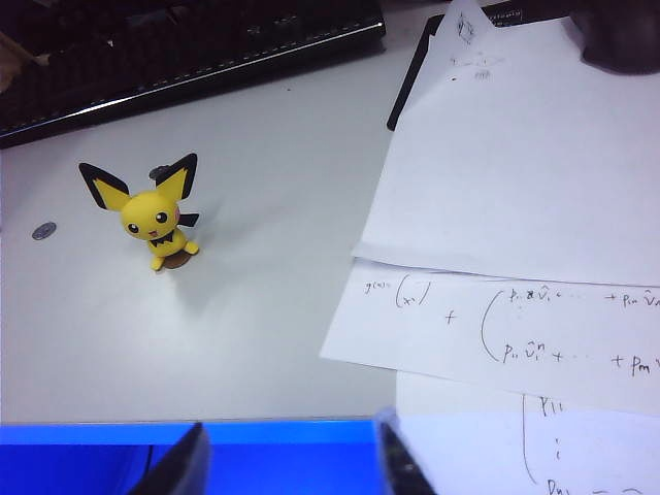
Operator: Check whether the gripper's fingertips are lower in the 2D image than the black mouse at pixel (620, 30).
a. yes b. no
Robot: a
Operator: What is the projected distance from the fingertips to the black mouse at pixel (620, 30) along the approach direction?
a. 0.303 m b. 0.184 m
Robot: a
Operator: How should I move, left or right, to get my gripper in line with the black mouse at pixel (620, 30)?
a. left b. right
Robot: b
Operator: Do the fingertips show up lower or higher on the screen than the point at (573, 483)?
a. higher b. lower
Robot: a
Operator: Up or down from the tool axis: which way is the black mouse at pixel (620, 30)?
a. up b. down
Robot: a
